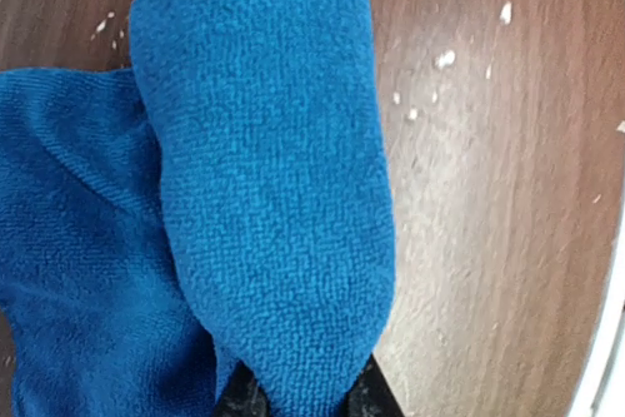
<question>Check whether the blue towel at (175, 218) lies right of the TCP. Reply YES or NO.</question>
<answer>NO</answer>
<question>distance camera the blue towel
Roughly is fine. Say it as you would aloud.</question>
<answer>eight centimetres</answer>
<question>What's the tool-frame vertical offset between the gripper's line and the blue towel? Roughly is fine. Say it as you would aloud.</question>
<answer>up: four centimetres</answer>
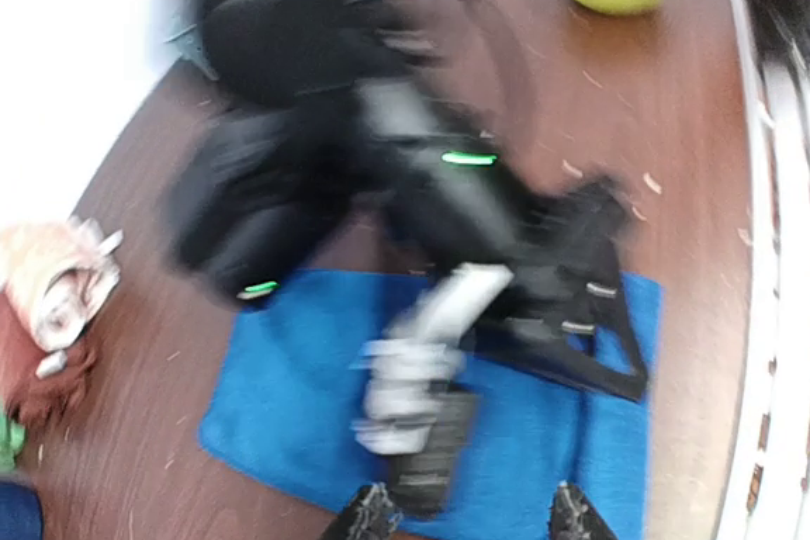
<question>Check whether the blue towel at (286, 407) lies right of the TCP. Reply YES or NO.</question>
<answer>NO</answer>
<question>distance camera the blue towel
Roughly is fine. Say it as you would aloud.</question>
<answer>twenty-six centimetres</answer>
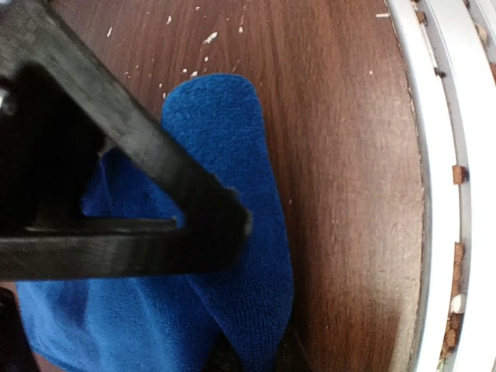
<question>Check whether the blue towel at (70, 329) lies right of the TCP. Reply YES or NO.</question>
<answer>NO</answer>
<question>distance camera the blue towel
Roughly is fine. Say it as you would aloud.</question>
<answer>thirteen centimetres</answer>
